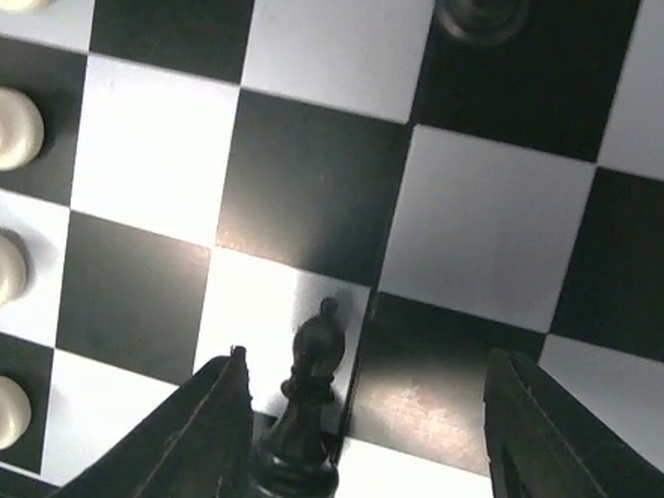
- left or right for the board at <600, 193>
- Right.
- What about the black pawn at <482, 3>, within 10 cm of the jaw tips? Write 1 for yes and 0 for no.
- 1
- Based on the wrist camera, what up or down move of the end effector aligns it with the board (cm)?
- Up by 2.6 cm.
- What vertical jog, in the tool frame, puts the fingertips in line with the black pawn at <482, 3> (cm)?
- Up by 5.8 cm.
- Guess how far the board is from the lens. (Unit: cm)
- Roughly 10.1 cm.
